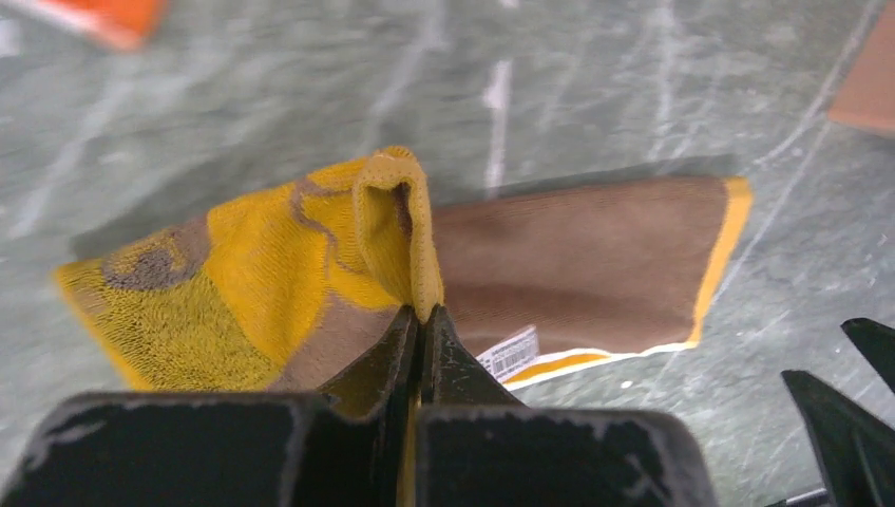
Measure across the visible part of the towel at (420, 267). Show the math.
Actual size ≈ 33.8 cm
Edges: (56, 271), (724, 265)
Size in the image = √((724 - 56)² + (271 - 265)²) = 668 px
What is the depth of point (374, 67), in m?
0.182
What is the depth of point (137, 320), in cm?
18.8
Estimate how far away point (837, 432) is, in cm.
23.1
